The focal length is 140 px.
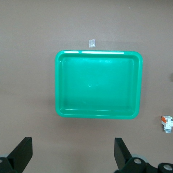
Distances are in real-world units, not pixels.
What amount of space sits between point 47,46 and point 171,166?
0.55 m

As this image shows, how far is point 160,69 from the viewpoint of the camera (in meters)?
0.56

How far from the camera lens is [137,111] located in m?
0.56

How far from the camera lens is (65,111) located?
22.44 inches

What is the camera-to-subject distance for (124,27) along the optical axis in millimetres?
538

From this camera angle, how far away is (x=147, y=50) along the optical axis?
550 millimetres

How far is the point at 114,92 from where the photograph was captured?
22.71 inches

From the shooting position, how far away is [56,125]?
60.1cm

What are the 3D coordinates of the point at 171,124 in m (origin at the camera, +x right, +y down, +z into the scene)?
(0.339, 0.150, 0.560)

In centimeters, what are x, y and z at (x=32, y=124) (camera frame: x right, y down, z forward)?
(-23.5, 16.8, 60.3)

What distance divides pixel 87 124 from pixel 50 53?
1.091 feet

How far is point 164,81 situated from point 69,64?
1.269ft

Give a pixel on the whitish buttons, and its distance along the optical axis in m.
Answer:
(167, 123), 0.561 m

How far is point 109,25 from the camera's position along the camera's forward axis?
0.54 m

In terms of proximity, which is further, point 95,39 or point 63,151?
point 63,151

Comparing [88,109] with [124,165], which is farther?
[88,109]

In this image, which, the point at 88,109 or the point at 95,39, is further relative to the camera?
the point at 88,109

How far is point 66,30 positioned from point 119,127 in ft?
1.49

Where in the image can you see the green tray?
(98, 85)
